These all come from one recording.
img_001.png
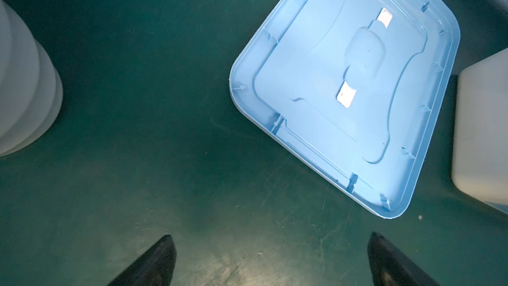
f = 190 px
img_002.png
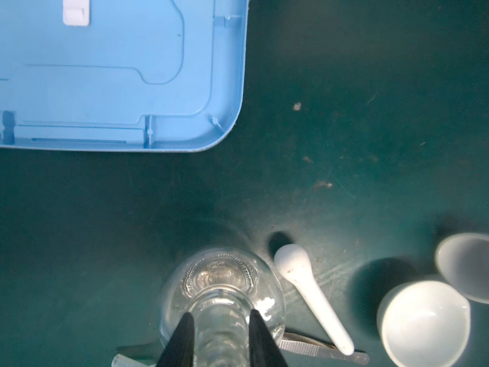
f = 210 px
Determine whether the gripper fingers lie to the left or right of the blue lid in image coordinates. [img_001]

left

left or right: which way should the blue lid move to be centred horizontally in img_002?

right

